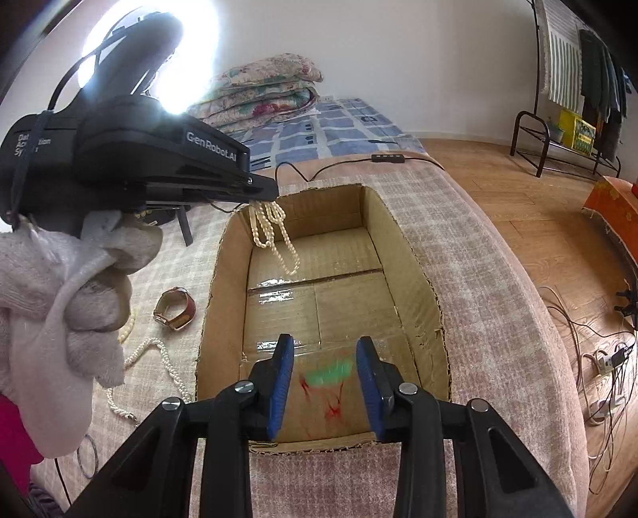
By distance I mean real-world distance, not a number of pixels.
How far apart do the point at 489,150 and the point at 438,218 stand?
1575mm

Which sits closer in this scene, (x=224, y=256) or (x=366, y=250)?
(x=224, y=256)

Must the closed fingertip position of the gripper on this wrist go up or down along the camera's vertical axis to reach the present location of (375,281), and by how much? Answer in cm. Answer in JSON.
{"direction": "up", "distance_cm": 3.2}

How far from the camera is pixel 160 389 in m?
0.207

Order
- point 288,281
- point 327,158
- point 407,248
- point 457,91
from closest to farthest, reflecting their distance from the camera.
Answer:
point 407,248
point 288,281
point 327,158
point 457,91

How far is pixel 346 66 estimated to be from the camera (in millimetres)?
1041

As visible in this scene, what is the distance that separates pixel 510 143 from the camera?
1307mm

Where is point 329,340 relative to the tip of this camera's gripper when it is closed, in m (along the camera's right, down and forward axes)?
(0.007, 0.021, 0.091)

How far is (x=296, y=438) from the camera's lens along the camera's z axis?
0.538ft

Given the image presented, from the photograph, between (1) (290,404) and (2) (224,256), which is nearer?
(1) (290,404)

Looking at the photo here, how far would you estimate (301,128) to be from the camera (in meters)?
0.772

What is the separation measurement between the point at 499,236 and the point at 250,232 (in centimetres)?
35.6

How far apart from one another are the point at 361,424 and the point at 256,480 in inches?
3.98

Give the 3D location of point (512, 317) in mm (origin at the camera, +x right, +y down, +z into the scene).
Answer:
(198, 42, 195)

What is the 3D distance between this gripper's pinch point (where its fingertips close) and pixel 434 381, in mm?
91

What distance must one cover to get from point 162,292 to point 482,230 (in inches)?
17.73

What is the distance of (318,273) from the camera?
27.2 cm

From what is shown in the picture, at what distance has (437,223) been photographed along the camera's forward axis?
0.303 meters

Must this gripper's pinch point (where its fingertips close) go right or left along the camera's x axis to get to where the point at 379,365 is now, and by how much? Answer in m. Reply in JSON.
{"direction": "right", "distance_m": 0.021}

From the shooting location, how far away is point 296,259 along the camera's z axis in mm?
279

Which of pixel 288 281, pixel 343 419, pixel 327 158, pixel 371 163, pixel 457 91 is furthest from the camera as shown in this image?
pixel 457 91

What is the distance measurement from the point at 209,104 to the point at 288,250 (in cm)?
98.6

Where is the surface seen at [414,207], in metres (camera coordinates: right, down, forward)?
(0.141, -0.104, 0.338)

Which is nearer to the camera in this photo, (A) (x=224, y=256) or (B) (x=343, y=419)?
(B) (x=343, y=419)

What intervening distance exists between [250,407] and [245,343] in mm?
171

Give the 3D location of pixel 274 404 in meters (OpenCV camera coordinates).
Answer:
(-0.015, 0.041, 0.071)

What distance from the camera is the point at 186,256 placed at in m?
0.345
